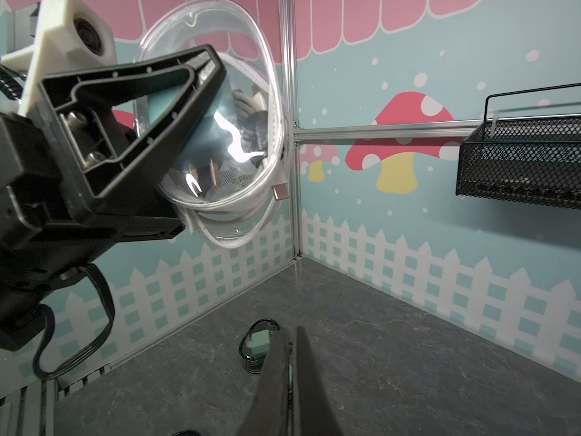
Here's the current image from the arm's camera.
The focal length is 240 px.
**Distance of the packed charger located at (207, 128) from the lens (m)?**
0.11

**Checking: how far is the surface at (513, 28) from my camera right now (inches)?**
17

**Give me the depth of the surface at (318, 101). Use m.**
0.77

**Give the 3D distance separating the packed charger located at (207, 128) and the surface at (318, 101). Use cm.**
73

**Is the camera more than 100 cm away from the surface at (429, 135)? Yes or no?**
No

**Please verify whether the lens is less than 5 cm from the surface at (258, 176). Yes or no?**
No

